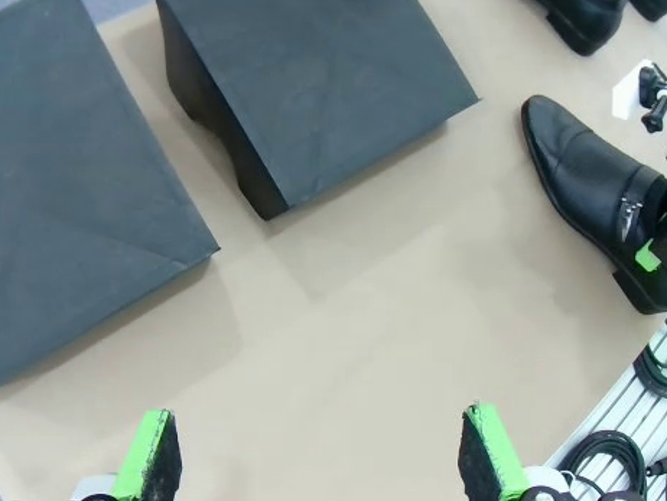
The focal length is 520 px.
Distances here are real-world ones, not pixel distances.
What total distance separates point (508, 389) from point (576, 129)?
28.3 cm

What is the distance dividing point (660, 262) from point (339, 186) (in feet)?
0.992

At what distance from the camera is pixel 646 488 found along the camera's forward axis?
1.903 ft

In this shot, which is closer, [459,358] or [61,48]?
[61,48]

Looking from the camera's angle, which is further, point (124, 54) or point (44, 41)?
point (124, 54)

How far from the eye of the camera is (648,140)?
592mm

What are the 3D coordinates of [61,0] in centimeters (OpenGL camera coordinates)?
(-20.7, 19.7, -33.3)

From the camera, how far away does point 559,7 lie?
57.5 centimetres

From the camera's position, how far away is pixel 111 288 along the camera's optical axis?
1.087 ft

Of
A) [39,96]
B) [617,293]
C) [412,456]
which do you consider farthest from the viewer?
[617,293]

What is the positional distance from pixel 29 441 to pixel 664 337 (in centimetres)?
81.4

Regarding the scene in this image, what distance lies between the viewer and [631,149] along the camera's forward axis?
57.7 centimetres

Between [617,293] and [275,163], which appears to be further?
[617,293]

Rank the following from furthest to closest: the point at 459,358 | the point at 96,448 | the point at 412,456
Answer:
the point at 459,358
the point at 412,456
the point at 96,448

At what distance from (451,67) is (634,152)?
303mm

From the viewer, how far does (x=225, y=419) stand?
38.3cm

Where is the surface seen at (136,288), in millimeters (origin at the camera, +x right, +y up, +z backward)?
(-134, -25, -338)

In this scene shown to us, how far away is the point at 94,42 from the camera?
13.39 inches

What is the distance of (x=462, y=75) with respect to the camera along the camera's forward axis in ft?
1.495

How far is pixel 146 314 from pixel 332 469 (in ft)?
0.636

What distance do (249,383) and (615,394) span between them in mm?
525

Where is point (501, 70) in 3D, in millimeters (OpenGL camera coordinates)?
(196, 210, -561)

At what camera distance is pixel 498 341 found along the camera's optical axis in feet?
1.491
